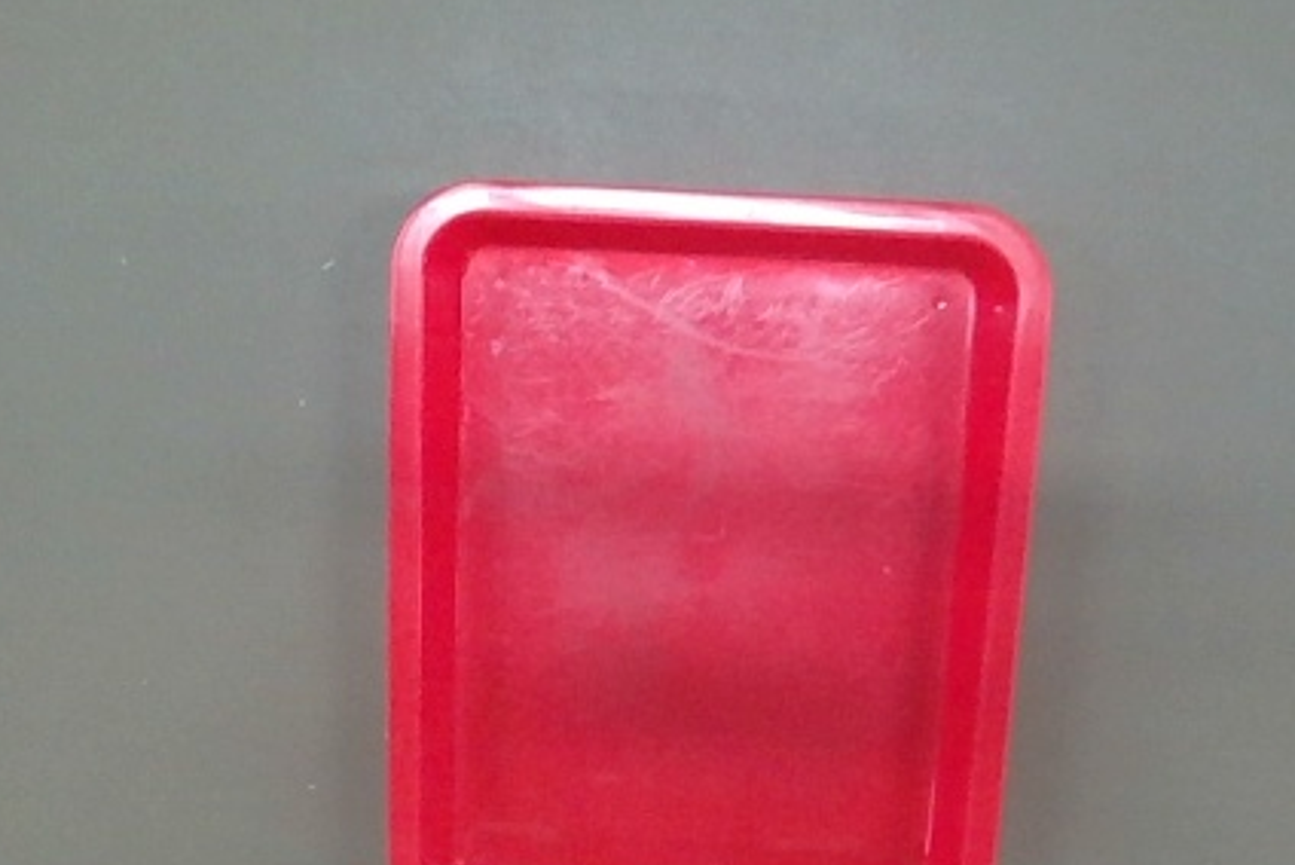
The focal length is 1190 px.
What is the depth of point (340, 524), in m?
0.520
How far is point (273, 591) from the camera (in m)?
0.525
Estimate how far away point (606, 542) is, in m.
0.518
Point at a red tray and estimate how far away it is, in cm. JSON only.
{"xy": [716, 438], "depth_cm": 51.0}
